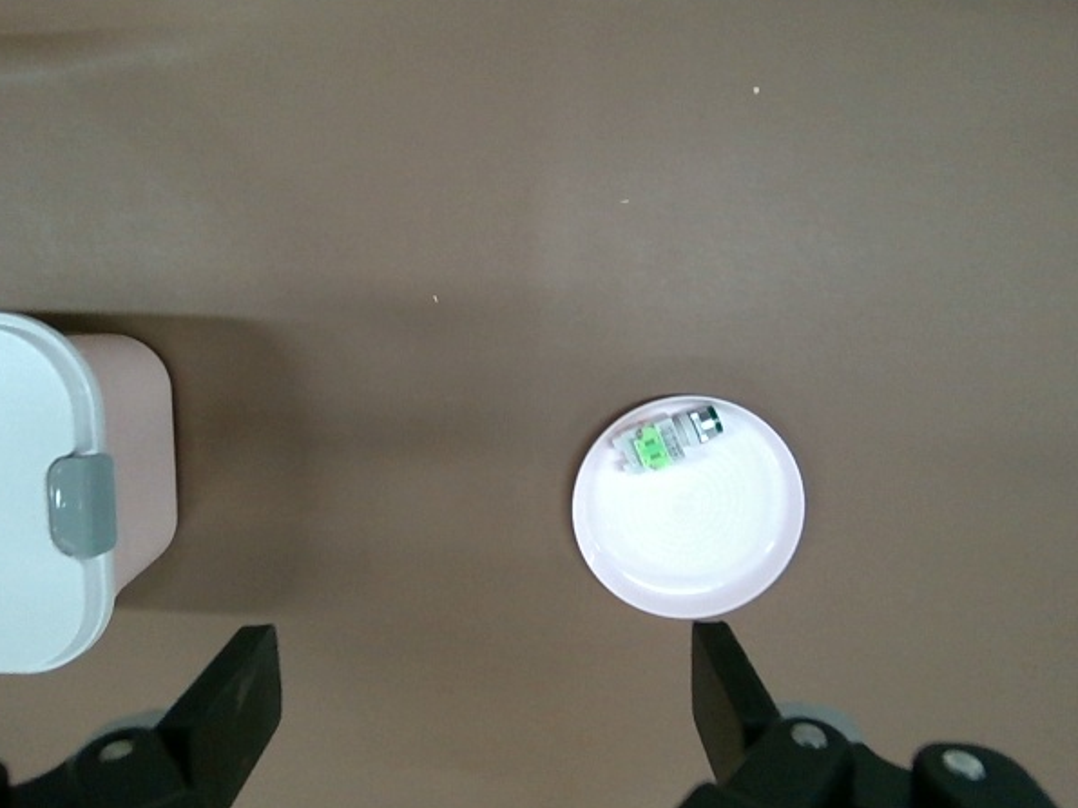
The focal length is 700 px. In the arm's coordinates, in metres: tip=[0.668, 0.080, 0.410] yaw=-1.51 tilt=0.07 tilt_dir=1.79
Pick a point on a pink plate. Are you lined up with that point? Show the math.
Pink plate: at (691, 533)
Going straight down, the gripper lands at: (548, 390)
Offset right in the picture ≈ 0.117 m
Offset up in the picture ≈ -0.120 m
Picture right, in the arm's axes = (cos(yaw), sin(yaw)) = (cos(-1.51), sin(-1.51)) = (0.061, -0.998)
Picture up, in the arm's axes = (-sin(yaw), cos(yaw)) = (0.998, 0.061)
Move = offset right × picture right + offset up × picture up = 0.117 × (0.061, -0.998) + (-0.120) × (0.998, 0.061) = (-0.113, -0.124) m
Target = tip + move = (0.668, 0.080) + (-0.113, -0.124) = (0.555, -0.044) m
Distance to move = √((-0.113)² + (-0.124)²) = 0.168 m
Lined up (within 0.02 m)? 0.168 ≥ 0.02, so no
